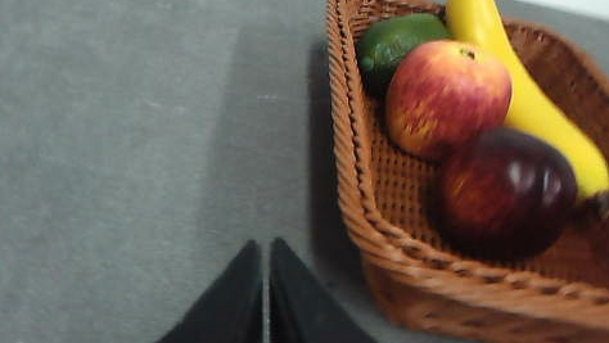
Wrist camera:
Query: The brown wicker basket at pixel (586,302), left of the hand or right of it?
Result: For the brown wicker basket at pixel (586,302), it's right.
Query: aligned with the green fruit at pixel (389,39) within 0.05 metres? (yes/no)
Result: no
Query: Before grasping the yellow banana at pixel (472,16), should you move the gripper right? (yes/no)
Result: yes
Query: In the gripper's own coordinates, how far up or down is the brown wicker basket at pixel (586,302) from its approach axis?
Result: In the gripper frame, the vertical correction needed to align with the brown wicker basket at pixel (586,302) is 0.068 metres down.
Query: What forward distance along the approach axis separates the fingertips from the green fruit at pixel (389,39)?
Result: I'd say 0.281 metres.
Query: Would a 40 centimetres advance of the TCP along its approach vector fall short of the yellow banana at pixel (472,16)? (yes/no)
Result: no
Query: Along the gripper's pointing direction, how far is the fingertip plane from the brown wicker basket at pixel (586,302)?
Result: Approximately 0.072 metres.
